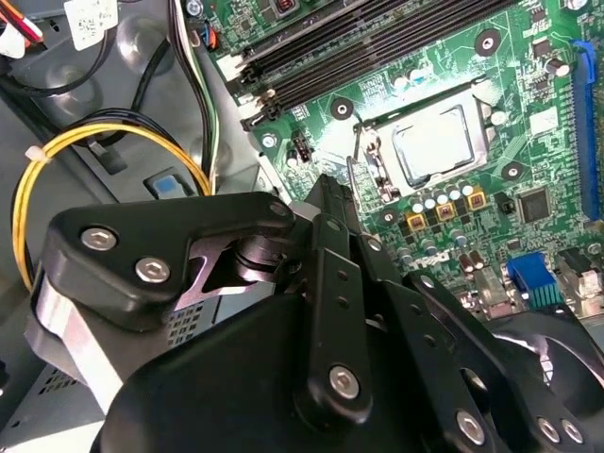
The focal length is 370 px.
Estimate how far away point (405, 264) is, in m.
0.26
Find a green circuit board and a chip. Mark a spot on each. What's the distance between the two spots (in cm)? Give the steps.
Green circuit board: pixel (531, 158), depth ≈ 21.1 cm
Chip: pixel (533, 202), depth ≈ 22.4 cm
Difference across the image ≈ 2.6 cm
Depth difference = 22.4 - 21.1 = 1.3 cm
Distance = √(difference across the image² + depth difference²) = √(2.6² + 1.3²) = 2.9 cm
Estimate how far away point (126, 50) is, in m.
0.20
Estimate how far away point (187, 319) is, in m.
0.14
